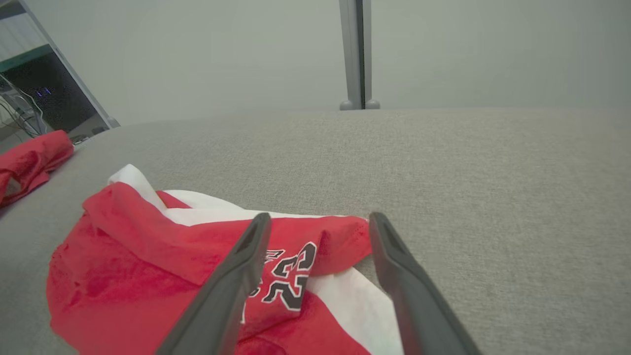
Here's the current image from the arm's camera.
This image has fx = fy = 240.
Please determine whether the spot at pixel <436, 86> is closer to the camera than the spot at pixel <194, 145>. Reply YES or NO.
NO

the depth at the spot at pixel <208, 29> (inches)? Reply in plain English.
I'd estimate 25.3 inches.

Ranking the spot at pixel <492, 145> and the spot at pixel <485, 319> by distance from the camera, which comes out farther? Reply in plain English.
The spot at pixel <492, 145>.

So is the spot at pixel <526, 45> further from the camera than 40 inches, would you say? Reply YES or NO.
NO

